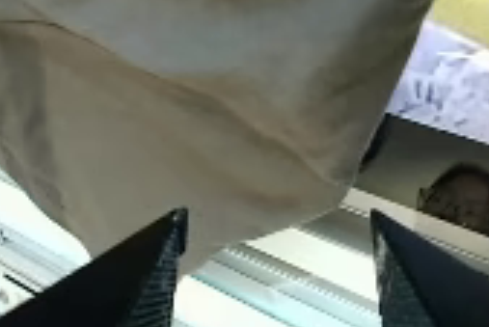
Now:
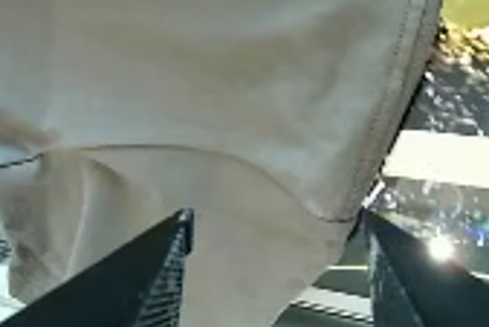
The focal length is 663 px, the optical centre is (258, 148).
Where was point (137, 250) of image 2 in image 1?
on the gripper
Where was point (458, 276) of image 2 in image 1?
on the gripper
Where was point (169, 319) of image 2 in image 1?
on the gripper
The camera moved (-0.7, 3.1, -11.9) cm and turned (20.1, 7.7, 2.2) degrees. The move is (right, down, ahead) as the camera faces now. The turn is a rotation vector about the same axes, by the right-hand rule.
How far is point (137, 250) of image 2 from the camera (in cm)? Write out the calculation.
Match in image 1: it moves with the camera, so can't triangulate
Depth by eye ≈ 13.8 cm
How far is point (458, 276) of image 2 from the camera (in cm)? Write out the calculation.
Match in image 1: it moves with the camera, so can't triangulate
Depth by eye ≈ 12.6 cm
